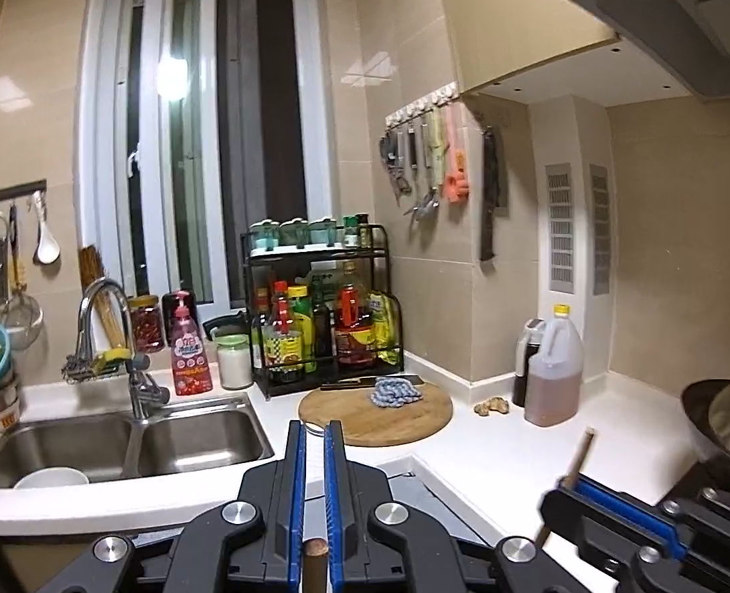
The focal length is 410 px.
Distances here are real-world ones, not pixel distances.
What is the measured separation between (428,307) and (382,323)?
0.518 ft

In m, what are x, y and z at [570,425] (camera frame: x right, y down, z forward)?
(0.452, 0.264, 0.779)

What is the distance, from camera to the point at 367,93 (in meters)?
1.198

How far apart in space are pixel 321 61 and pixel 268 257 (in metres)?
0.705

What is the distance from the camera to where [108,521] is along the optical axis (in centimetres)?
50.1

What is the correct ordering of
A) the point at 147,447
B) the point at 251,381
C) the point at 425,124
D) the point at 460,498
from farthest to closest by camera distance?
the point at 251,381, the point at 425,124, the point at 147,447, the point at 460,498

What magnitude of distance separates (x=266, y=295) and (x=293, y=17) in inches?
38.07

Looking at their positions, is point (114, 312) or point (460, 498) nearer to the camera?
point (460, 498)

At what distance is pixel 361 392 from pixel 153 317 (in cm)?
60.9

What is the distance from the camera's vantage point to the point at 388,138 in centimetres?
109.9

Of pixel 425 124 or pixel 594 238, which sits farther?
pixel 425 124

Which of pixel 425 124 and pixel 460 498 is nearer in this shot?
pixel 460 498

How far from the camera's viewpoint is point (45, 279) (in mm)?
881

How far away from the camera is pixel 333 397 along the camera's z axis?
960 mm

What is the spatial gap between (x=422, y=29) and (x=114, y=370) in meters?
1.136

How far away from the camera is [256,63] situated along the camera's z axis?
3.775 feet

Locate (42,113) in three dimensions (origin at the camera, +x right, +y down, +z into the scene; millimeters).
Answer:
(-892, -556, 822)

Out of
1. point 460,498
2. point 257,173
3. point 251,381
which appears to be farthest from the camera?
point 257,173

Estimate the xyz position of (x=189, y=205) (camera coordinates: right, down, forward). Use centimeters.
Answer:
(-52.3, -28.4, 114.6)

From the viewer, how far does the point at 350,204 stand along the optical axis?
1.249 meters

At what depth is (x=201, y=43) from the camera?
3.501ft

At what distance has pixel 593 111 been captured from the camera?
80.5 cm

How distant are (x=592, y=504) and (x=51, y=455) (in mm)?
1184
